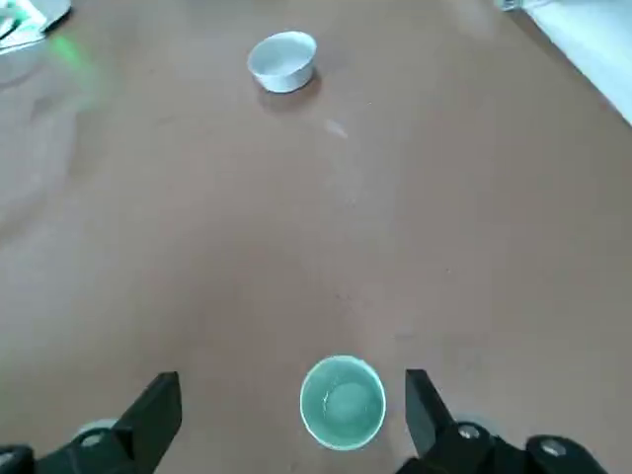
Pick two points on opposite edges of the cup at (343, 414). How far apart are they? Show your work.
Physical span ≈ 7.8 cm
Edge pixels: (343, 355), (343, 450)
Apparent span = 450 - 355 = 95 px
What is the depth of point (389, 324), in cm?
44.3
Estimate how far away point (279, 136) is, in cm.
62.6
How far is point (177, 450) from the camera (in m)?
0.42
